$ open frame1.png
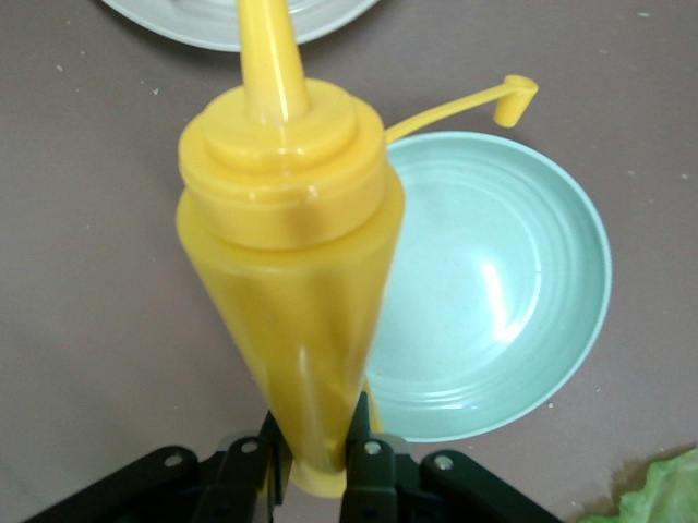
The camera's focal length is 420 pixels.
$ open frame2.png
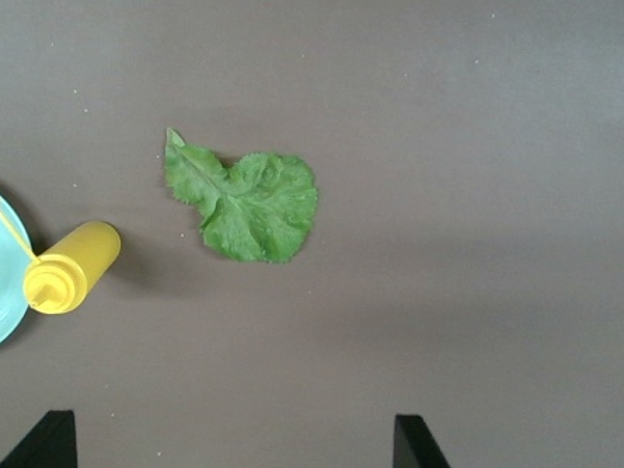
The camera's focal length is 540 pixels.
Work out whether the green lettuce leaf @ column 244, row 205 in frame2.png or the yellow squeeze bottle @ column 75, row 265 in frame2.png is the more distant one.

The farther one is the green lettuce leaf.

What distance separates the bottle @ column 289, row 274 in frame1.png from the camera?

Approximately 0.069 metres.

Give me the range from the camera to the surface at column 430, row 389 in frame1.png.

Around 0.291 metres.

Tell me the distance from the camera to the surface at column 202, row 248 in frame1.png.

It's roughly 0.071 metres from the lens.

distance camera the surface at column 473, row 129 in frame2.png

Depth: 0.559 metres.

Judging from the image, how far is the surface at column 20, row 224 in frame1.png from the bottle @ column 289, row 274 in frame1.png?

Roughly 0.257 metres.

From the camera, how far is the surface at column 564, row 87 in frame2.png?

I'd estimate 0.563 metres.

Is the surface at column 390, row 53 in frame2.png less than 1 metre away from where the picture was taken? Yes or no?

Yes

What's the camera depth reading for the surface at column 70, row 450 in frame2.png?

Somewhere near 0.143 metres.

